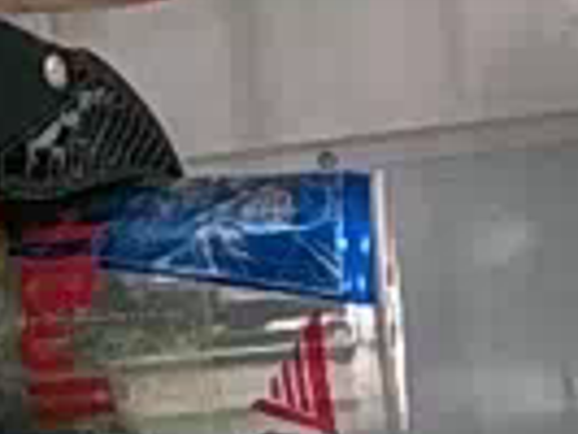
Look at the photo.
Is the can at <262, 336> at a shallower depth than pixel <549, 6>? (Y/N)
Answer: Y.
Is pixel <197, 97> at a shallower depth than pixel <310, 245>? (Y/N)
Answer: N.
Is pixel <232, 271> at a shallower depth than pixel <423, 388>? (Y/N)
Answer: Y.
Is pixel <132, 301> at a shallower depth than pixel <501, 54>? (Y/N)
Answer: Y.
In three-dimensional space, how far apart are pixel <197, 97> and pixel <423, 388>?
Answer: 0.176 m.
